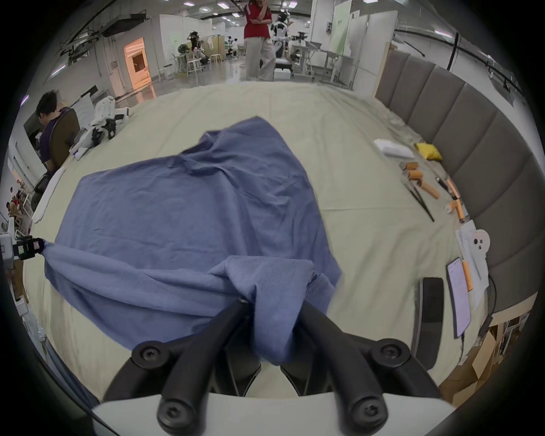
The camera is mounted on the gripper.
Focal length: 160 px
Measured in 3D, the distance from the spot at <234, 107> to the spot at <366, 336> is 0.59m.
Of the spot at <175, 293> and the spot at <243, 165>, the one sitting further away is the spot at <243, 165>.
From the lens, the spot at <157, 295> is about 0.14m away.
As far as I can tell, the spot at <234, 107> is 0.40m from the camera.
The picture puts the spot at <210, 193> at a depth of 0.23m.
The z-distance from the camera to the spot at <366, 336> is 0.14m.
